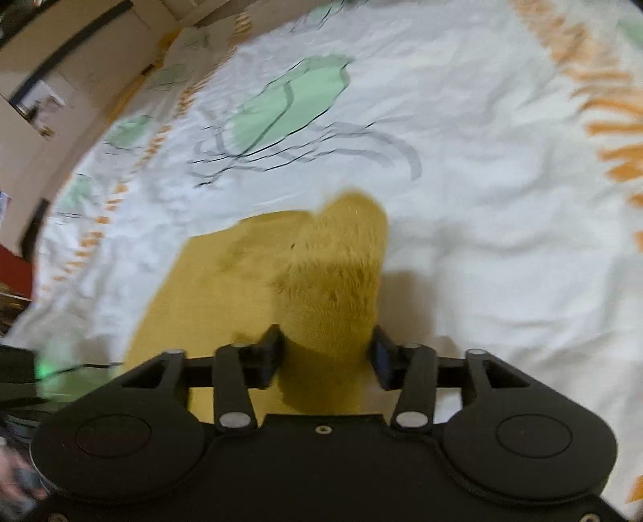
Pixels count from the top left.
pixel (363, 54) camera depth: 354 mm.
pixel (537, 339) camera range: 119 mm.
pixel (422, 469) camera range: 42 mm.
greater camera distance (pixel (169, 213), pixel (343, 286)): Pixel (169, 213).
pixel (130, 386) observed depth: 67 mm.
est. distance pixel (343, 286) to pixel (422, 469): 82 mm.
